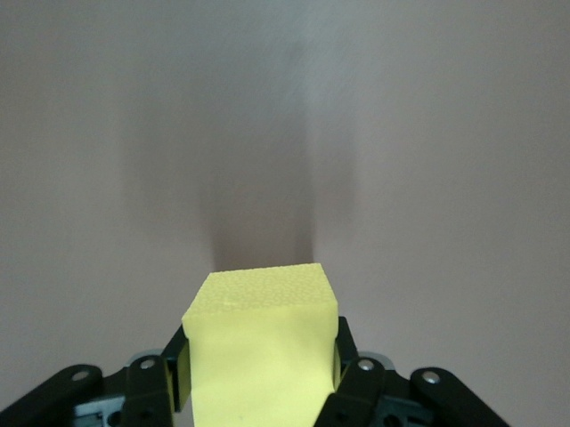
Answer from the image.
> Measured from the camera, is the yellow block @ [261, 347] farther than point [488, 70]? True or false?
False.
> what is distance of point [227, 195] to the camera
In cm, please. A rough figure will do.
Around 22 cm.
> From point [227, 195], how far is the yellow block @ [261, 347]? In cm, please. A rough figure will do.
Around 11 cm.
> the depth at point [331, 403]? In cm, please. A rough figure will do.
Around 9 cm.
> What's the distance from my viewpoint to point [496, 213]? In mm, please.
Around 222 mm.
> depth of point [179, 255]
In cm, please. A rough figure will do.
Around 22 cm.
